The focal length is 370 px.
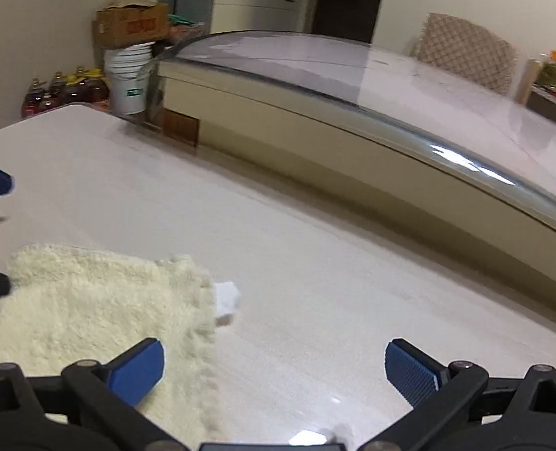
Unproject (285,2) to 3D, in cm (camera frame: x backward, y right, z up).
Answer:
(-287.2, 6.9, 201.7)

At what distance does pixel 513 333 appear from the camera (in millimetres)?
238

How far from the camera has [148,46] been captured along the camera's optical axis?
201.4 centimetres

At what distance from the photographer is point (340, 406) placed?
176mm

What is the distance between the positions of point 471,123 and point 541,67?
44.56 inches

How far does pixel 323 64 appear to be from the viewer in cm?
46.8

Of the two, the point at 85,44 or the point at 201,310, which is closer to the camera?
the point at 201,310

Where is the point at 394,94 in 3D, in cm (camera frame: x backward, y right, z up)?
(-39.4, 13.4, 15.4)

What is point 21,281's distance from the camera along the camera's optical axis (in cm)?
17.9

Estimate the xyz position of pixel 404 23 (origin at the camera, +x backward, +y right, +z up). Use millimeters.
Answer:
(-1511, 605, 987)

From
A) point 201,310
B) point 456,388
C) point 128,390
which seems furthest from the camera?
point 201,310

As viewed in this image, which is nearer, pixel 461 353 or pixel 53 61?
pixel 461 353

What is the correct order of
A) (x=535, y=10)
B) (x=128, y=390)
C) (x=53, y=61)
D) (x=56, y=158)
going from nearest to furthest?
(x=128, y=390) → (x=56, y=158) → (x=535, y=10) → (x=53, y=61)

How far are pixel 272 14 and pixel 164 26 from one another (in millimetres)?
1154

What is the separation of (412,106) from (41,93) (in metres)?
2.036

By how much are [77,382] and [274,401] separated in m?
0.124

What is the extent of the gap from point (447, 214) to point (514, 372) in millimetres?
149

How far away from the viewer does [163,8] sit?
196.7cm

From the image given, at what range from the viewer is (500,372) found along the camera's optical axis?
20.6 centimetres

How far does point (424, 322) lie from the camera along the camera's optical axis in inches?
9.34

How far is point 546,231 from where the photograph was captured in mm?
254

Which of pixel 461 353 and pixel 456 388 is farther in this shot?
pixel 461 353

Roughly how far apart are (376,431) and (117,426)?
15.2 centimetres
